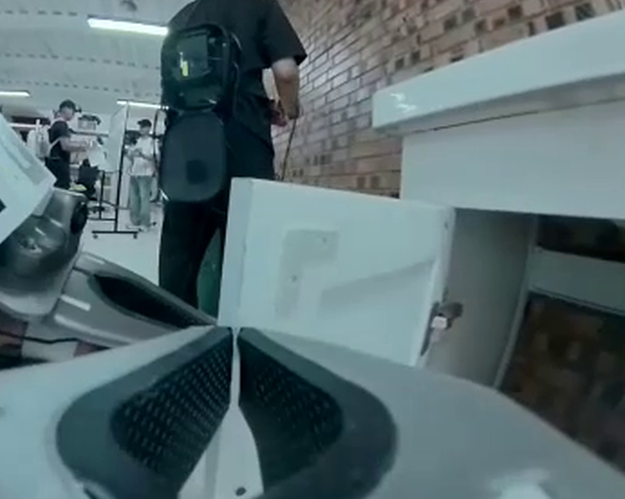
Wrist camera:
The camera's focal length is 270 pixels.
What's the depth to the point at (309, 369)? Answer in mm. About 87 mm.
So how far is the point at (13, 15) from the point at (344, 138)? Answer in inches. approx 170.2 in
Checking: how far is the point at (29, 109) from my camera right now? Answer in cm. Maybe 275.6 cm.
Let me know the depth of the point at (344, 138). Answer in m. Roughly 1.137 m from the viewpoint.
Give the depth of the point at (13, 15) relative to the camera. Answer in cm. 120.5 cm from the camera.
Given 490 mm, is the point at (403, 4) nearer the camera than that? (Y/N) N
